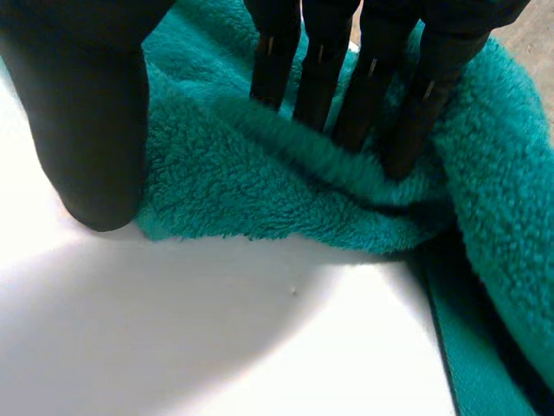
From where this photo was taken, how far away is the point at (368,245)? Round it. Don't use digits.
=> fourteen centimetres
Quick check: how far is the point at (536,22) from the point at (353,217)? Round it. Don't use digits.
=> sixty-three centimetres
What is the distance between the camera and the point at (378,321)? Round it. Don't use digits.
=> thirteen centimetres
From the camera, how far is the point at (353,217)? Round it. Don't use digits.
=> fourteen centimetres
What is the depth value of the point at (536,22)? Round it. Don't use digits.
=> fifty-four centimetres
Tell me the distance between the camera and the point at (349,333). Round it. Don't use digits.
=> twelve centimetres
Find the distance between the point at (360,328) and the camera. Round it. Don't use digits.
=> twelve centimetres
